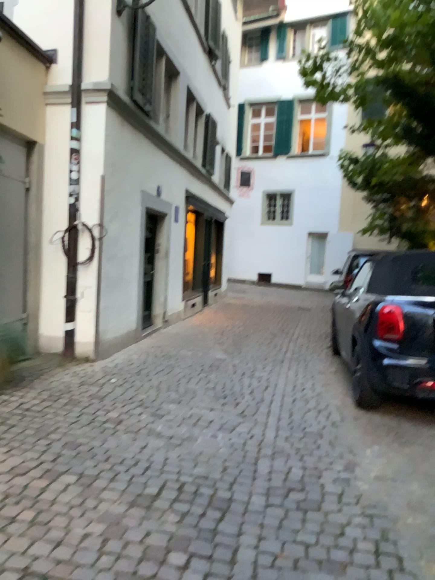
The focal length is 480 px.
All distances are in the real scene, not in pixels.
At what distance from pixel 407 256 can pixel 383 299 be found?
0.53 m

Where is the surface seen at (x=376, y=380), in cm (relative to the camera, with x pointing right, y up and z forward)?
(129, -79, 389)

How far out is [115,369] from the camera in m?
4.99

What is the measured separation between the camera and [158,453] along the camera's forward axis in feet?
10.1

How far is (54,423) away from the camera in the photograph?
3412mm

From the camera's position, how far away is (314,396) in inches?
180

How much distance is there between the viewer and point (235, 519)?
94.3 inches

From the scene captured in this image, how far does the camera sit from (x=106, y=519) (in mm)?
2293

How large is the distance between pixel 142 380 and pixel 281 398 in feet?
4.38

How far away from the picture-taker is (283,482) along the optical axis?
110 inches

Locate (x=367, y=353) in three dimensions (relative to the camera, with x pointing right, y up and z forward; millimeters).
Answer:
(1238, -575, 3957)

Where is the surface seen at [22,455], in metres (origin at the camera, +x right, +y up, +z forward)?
(-1.16, -1.03, 2.89)

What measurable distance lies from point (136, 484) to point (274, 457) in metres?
0.96

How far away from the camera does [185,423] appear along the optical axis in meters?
3.64

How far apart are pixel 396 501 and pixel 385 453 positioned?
67 cm

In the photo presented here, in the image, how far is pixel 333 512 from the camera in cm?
249

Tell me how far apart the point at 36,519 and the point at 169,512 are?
0.63 metres
